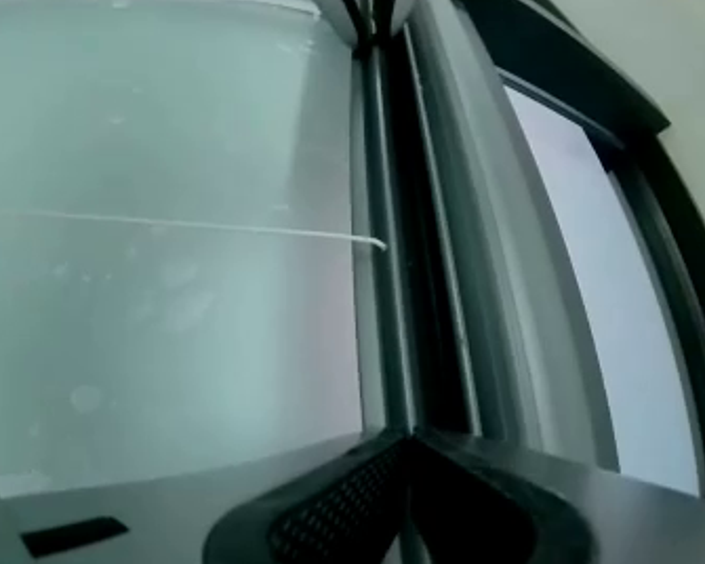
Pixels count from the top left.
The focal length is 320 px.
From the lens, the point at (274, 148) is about 10 in away.
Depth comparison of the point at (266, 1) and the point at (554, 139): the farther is the point at (554, 139).
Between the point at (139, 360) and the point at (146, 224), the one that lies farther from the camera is the point at (146, 224).
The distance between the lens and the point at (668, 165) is 20 in.
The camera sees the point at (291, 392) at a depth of 7 in.
